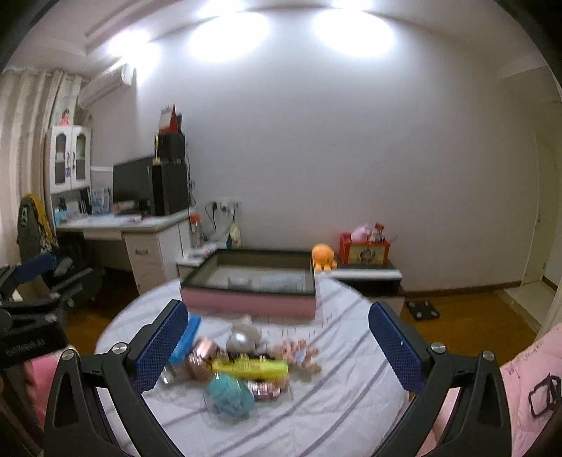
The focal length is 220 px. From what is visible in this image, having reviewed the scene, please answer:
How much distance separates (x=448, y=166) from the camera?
124.2cm

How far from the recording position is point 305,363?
260 millimetres

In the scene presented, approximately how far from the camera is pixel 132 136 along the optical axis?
4.858 feet

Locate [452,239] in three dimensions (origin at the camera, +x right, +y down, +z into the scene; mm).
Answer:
(1505, -13, 1402)

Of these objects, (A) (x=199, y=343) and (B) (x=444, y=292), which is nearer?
(A) (x=199, y=343)

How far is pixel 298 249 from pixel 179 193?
94.7cm

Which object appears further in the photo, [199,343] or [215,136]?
[215,136]

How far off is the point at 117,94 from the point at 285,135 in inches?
72.49

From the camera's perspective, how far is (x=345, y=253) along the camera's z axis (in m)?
1.342

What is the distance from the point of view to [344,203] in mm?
1451

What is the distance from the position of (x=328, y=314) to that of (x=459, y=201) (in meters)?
1.753

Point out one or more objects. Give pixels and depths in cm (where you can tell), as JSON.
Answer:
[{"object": "pink floral toy", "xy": [299, 353], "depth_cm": 27.3}, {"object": "orange plush", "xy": [321, 258], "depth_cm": 128.0}, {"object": "striped cloth", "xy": [351, 355], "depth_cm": 28.9}, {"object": "blue box", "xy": [186, 339]}, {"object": "grey plush", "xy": [244, 338], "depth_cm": 29.5}, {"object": "low shelf", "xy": [365, 274], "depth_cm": 121.7}]

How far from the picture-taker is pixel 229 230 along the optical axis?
1.489m

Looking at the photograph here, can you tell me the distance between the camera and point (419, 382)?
0.053m

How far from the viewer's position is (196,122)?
4.575ft

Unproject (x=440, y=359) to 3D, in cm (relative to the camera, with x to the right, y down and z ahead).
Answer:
(6.0, 4.3, 5.3)

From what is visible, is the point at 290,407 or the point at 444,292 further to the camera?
the point at 444,292

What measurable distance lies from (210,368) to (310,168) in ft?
4.526
